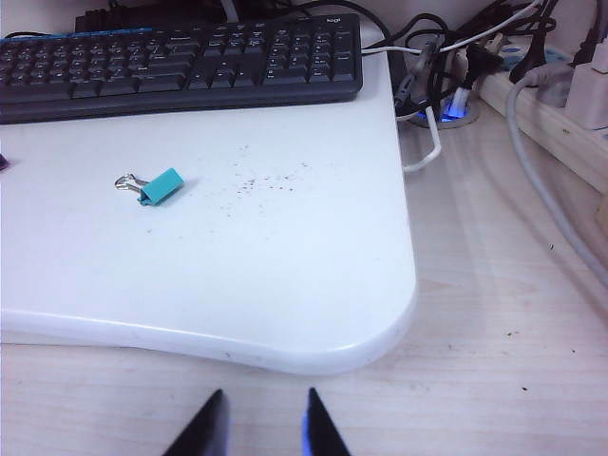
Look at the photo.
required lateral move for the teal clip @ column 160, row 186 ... left
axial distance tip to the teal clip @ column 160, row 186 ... 6.9 inches
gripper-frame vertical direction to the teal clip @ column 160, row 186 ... down
